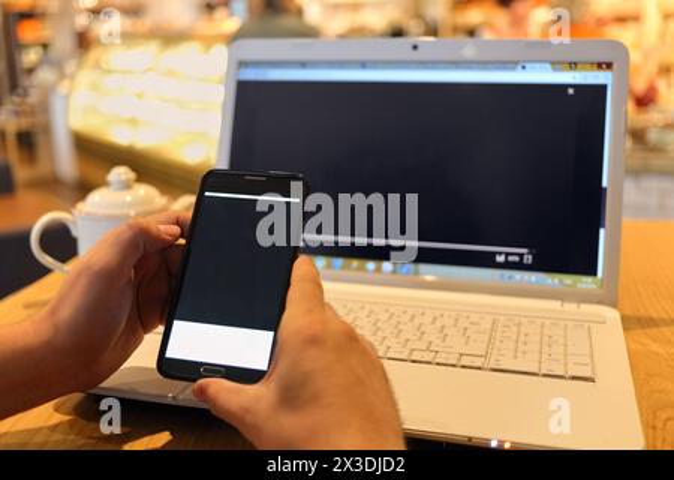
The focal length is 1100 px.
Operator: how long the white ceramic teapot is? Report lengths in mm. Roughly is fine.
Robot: ~155 millimeters
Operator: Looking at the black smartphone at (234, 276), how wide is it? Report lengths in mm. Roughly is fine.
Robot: ~78 millimeters
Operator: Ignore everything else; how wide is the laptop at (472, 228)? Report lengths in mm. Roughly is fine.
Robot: ~441 millimeters
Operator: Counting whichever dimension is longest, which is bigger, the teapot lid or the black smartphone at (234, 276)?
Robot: The black smartphone
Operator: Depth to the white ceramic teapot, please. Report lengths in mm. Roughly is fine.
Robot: ~986 millimeters
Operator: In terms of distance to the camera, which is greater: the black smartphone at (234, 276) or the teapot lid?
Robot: The teapot lid
